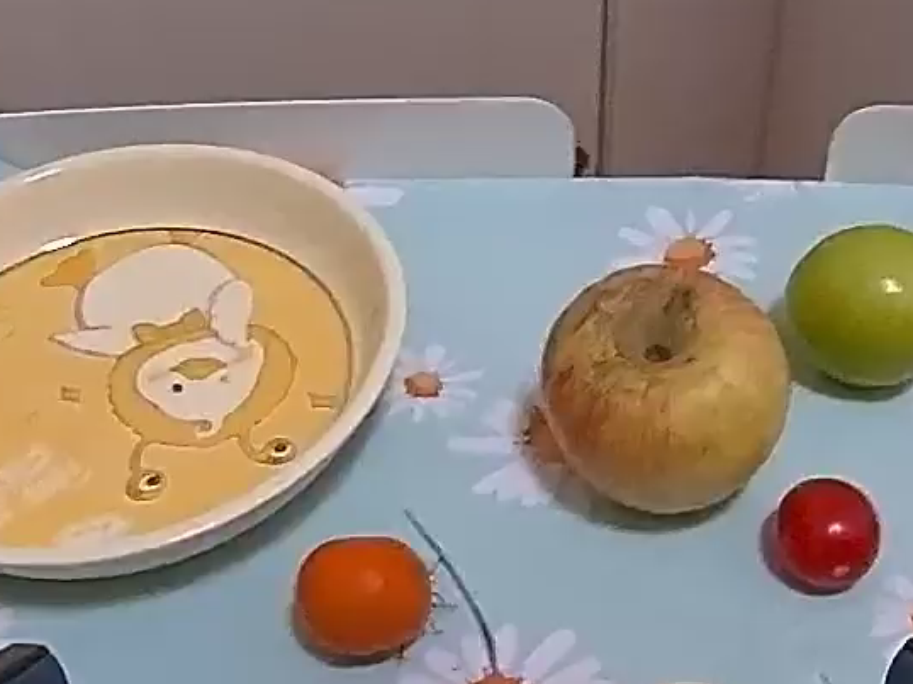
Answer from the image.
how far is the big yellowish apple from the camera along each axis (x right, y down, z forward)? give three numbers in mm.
[52, 4, 348]
